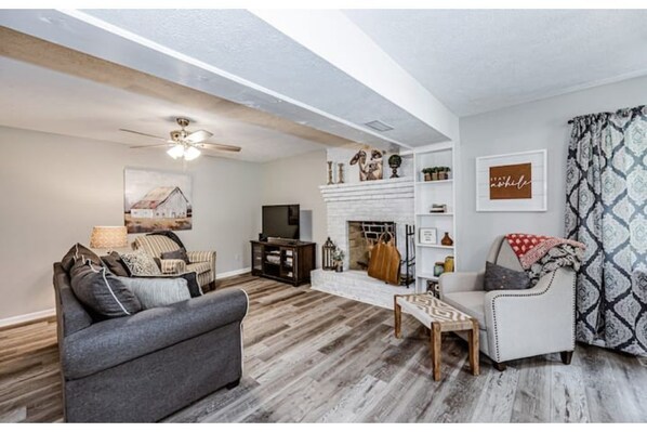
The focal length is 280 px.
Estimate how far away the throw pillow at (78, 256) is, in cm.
244.9
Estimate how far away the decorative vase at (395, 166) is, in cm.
389.4
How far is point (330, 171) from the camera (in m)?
4.656
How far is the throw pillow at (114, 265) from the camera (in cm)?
281.6
